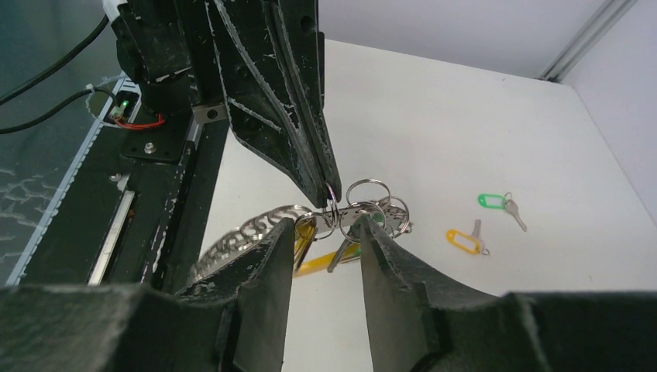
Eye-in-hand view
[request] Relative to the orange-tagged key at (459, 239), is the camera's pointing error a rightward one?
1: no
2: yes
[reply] 1: no
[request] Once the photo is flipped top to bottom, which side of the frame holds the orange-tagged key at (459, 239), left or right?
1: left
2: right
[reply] 2: right
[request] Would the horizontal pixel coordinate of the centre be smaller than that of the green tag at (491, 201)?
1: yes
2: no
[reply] 1: yes
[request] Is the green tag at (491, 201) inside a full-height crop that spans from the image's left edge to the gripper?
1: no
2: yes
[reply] 1: no
